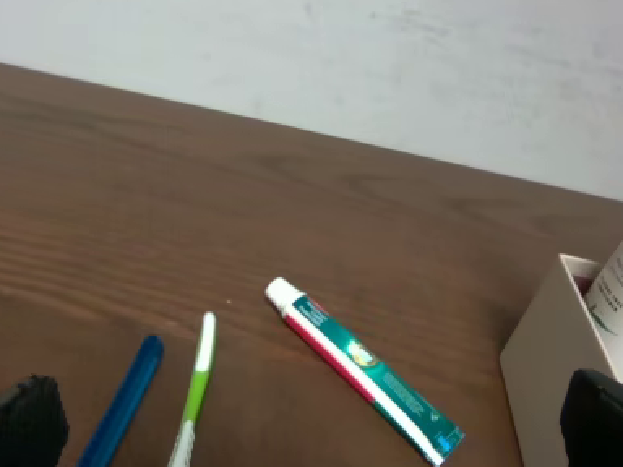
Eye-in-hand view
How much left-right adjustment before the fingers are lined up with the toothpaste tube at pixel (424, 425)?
Estimate: 6.7 cm to the right.
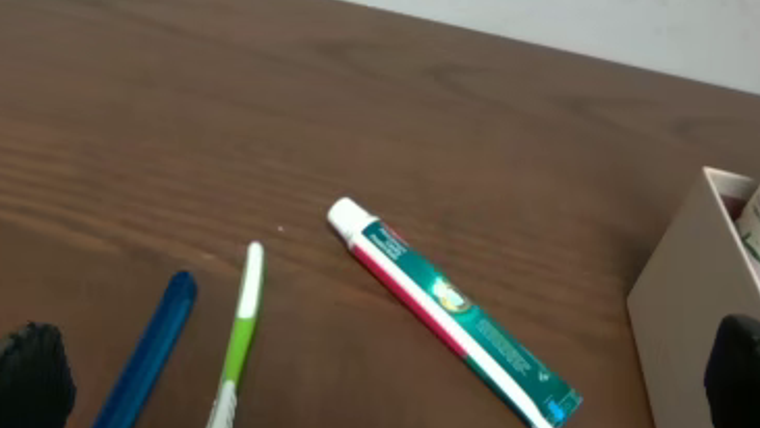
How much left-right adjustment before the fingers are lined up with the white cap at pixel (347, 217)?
Estimate: 1.3 cm to the left.
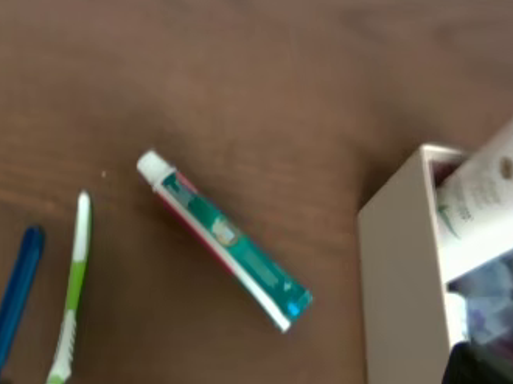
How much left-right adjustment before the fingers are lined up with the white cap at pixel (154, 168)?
Estimate: 2.5 cm to the left.
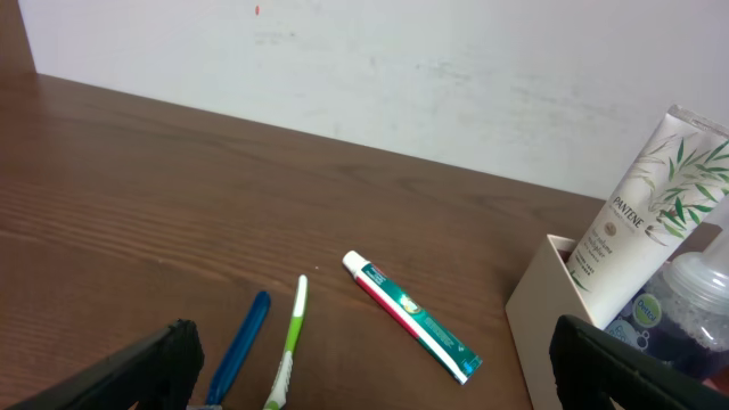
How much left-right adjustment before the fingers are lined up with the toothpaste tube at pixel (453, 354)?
Estimate: 6.8 cm to the right.
